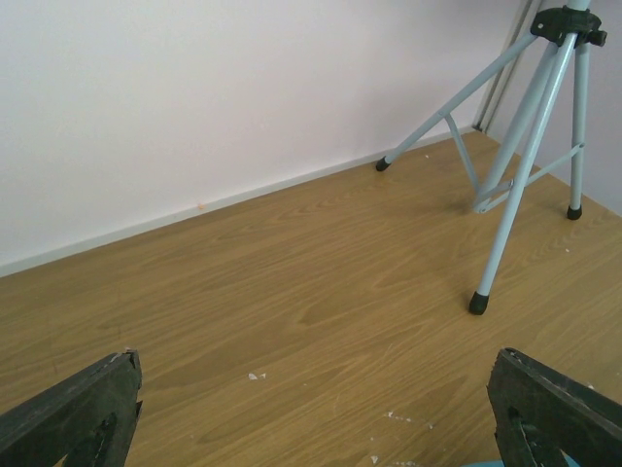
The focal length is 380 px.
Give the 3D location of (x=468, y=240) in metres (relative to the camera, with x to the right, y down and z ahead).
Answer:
(0.232, 0.005, 0.553)

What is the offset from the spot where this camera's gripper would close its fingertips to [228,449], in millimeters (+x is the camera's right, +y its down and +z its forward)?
(-73, 155, 242)

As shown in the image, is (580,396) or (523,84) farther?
(523,84)

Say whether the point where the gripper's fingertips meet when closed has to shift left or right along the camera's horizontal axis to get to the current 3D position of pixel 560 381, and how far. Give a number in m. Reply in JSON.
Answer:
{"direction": "right", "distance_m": 0.047}

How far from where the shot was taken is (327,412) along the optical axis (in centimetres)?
36.6

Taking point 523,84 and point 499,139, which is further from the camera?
point 499,139

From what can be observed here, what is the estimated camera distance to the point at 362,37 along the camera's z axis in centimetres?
54.5

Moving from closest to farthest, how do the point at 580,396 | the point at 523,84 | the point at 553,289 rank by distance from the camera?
the point at 580,396, the point at 553,289, the point at 523,84

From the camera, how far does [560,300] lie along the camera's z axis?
0.48 m

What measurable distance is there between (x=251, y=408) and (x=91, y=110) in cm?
35.8

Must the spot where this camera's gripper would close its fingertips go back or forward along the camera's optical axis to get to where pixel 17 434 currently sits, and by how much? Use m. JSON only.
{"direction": "back", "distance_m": 0.037}

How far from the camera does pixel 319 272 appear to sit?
1.605 feet

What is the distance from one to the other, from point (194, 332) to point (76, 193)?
0.754ft

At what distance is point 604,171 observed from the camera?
25.95 inches

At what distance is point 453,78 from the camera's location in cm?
70.7

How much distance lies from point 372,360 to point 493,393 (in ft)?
1.08

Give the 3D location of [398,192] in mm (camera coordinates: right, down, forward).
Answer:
(146, -74, 624)

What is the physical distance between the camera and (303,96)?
0.56 meters

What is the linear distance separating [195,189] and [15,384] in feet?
1.02

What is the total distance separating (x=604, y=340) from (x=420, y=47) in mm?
492

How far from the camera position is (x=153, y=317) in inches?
16.75

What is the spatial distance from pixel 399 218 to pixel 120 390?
20.69 inches

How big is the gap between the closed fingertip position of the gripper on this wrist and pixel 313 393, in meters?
0.31

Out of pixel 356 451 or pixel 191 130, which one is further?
pixel 191 130

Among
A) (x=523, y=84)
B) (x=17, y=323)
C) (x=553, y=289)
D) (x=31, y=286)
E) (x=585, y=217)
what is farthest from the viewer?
(x=523, y=84)

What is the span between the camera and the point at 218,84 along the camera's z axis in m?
0.47

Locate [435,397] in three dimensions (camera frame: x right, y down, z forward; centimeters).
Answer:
(12.8, 16.2, 38.4)
